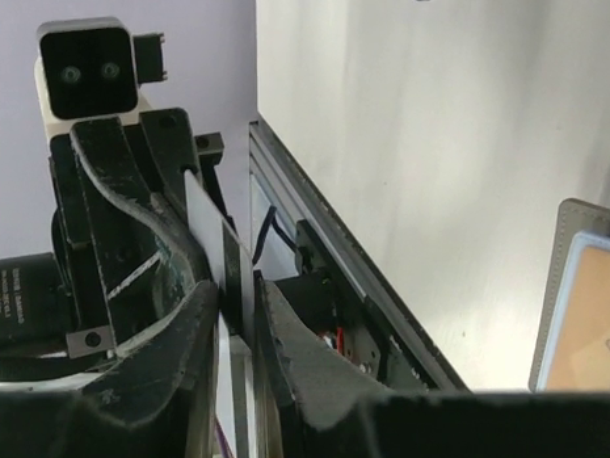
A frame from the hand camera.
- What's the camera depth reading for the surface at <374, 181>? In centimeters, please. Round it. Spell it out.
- forty-five centimetres
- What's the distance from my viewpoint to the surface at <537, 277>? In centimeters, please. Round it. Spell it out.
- thirty centimetres
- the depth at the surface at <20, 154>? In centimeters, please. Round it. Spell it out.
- sixty-seven centimetres
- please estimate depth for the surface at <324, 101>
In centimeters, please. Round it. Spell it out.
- fifty-one centimetres
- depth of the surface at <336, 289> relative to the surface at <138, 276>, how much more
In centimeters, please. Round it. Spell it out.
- thirty-four centimetres
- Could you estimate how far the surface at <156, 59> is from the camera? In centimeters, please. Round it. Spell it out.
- twenty-seven centimetres
